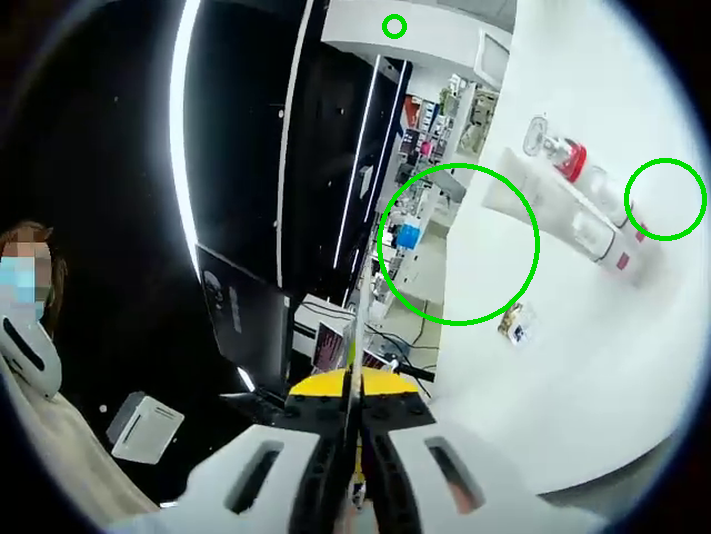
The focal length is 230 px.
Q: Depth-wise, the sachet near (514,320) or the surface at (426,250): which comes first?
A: The sachet near (514,320).
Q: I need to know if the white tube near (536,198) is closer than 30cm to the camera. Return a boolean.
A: True
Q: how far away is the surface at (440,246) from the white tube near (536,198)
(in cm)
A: 268.8cm.
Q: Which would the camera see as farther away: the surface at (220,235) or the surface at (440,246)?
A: The surface at (440,246).
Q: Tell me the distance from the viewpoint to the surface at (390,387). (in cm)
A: 8.6cm.
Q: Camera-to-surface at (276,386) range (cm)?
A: 81.8cm.
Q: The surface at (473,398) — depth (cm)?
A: 34.2cm.
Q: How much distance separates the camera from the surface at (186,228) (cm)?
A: 133.9cm.
